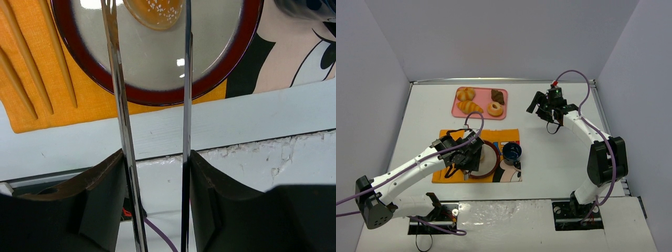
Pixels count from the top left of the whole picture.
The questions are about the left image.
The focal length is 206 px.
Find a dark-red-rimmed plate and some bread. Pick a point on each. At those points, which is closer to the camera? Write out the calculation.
Dark-red-rimmed plate: at (151, 63), depth: about 23.2 cm
Bread: at (155, 12), depth: about 20.6 cm
Depths: 20.6 < 23.2
Closer: bread
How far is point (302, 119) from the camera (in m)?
0.287
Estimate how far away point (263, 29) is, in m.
0.225
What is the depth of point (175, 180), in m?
0.332
